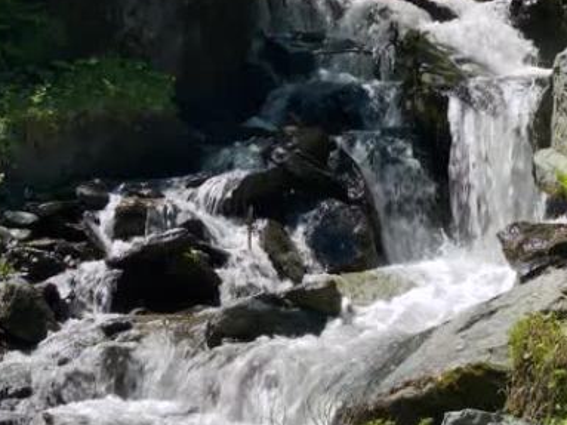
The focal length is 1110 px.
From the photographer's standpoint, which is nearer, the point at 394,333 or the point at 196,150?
the point at 394,333

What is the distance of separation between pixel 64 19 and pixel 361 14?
5402 mm

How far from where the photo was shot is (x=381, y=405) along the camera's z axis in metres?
7.09

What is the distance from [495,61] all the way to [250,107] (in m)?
3.97

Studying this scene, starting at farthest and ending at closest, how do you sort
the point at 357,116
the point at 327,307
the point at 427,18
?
the point at 427,18
the point at 357,116
the point at 327,307

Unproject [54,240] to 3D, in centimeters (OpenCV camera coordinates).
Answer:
(-265, 33, 1296)

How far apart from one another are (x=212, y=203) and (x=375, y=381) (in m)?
5.88

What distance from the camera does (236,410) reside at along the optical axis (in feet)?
29.2

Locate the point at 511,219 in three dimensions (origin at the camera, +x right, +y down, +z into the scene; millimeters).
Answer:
(2705, 88, 13075)

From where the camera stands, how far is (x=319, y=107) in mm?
16202

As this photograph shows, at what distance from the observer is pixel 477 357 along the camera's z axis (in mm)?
7062

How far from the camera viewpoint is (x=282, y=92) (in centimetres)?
1719

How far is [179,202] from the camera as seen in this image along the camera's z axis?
1358 cm

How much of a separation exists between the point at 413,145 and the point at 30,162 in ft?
16.3

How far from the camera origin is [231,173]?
13976 mm

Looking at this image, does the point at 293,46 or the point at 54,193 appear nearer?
the point at 54,193

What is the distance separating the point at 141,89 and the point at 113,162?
1.07 m

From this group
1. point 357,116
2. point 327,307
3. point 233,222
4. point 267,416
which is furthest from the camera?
point 357,116

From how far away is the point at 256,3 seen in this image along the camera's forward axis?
61.9 feet

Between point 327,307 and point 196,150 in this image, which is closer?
point 327,307

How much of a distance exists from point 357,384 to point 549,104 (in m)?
5.11

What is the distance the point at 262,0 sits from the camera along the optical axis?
62.9ft

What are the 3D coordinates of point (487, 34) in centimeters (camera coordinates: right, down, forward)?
(332, -289, 1793)
